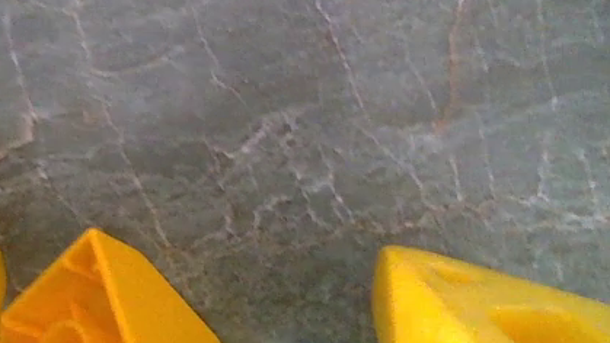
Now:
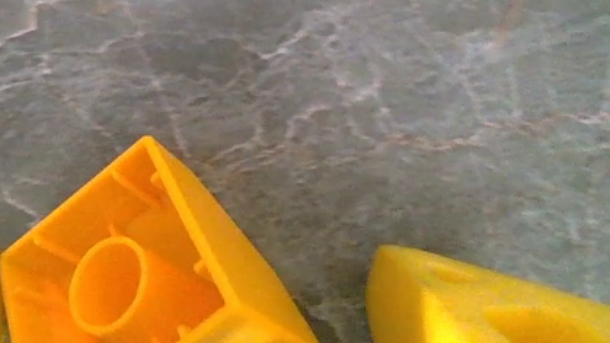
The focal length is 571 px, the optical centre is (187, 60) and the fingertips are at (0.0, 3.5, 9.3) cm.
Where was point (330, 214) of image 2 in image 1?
[296, 293]
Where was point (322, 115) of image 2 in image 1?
[284, 205]
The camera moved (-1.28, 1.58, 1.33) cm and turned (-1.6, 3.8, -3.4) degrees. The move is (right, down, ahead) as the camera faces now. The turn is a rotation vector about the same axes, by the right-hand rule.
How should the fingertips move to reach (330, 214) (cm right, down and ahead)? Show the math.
Match in image 1: (296, 293)
Lens distortion: small
Without the rotation = (296, 293) rotated by (1.6, -3.8, 3.4) degrees = (243, 277)
Parallax in x = 243 - 330 = -87 px
Pixels from centre = 243 - 187 = 56 px
Depth = (focal length · move right - pixels from centre · move ahead) / parallax = (571 · (-1.28) - 56 · 1.33) / (-87) = (-730.88 - 74.48) / (-87) = -805.36 / (-87) = 9.3 cm
Right of the camera = (x - centre x) · depth / focal length = (330 - 187) · 9.3 / 571 = 2.3 cm
Down from the camera = (y - centre y) · depth / focal length = (214 - 60) · 9.3 / 571 = 2.5 cm
From the fingertips = (right, down, depth) - fingertips = (2.3, 2.5, 9.3) - (0.0, 3.5, 9.3) = (2.3, -1.0, 0.0) cm
Would the fingertips close on that exact spot? maybe
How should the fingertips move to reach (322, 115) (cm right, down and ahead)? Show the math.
Match in image 1: (284, 205)
Lens distortion: small
Without the rotation = (284, 205) rotated by (1.6, -3.8, 3.4) degrees = (237, 191)
Parallax in x = 237 - 322 = -85 px
Pixels from centre = 237 - 187 = 50 px
Depth = (focal length · move right - pixels from centre · move ahead) / parallax = (571 · (-1.28) - 50 · 1.33) / (-85) = (-730.88 - 66.5) / (-85) = -797.38 / (-85) = 9.4 cm
Right of the camera = (x - centre x) · depth / focal length = (322 - 187) · 9.4 / 571 = 2.2 cm
Down from the camera = (y - centre y) · depth / focal length = (115 - 60) · 9.4 / 571 = 0.9 cm
From the fingertips = (right, down, depth) - fingertips = (2.2, 0.9, 9.4) - (0.0, 3.5, 9.3) = (2.2, -2.6, 0.1) cm
Would the fingertips close on that exact spot? no
